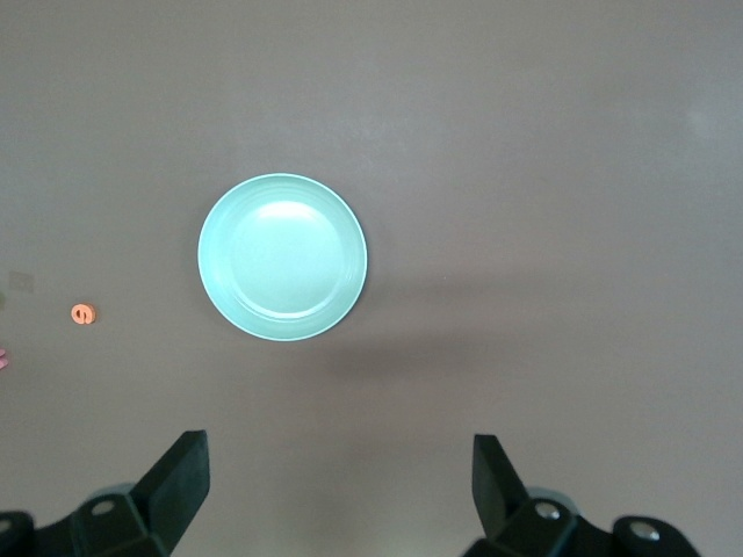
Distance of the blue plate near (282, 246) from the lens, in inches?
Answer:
21.4
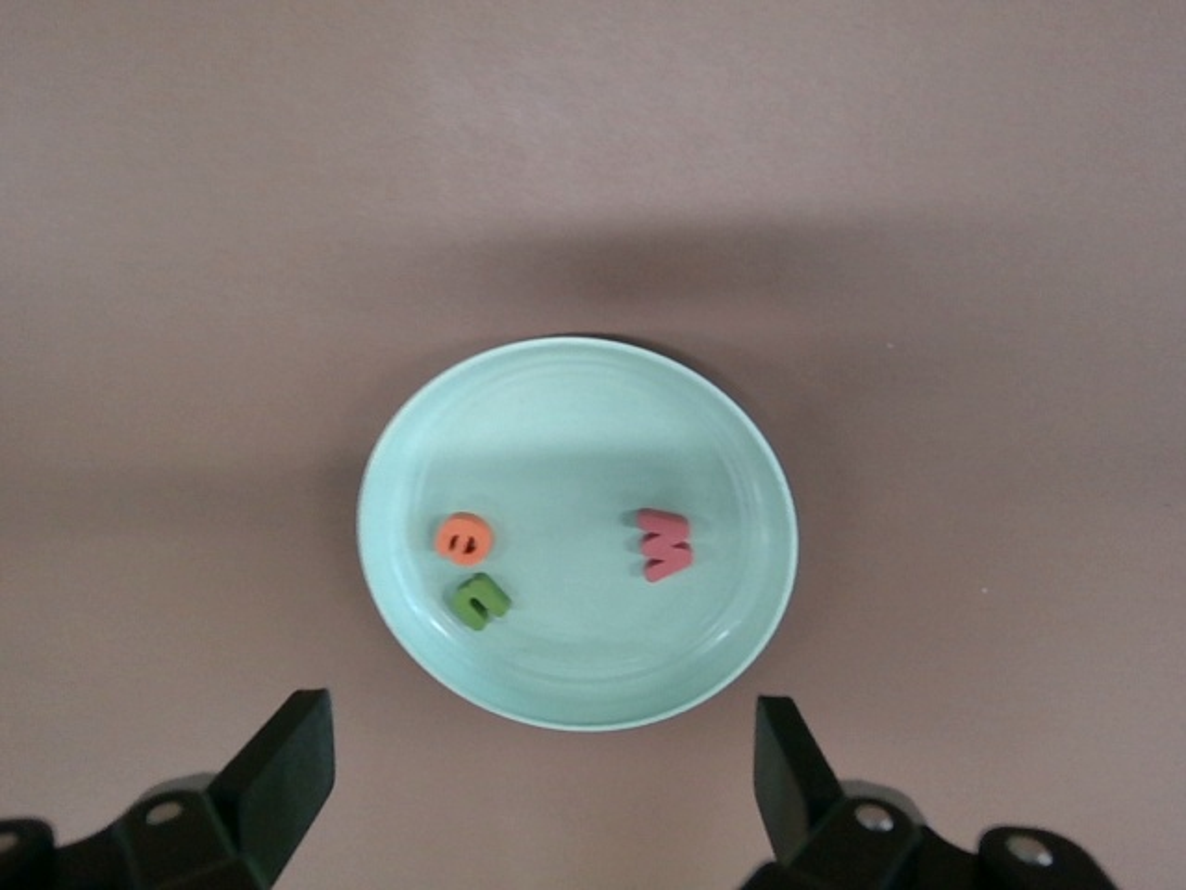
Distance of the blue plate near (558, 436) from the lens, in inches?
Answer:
12.9
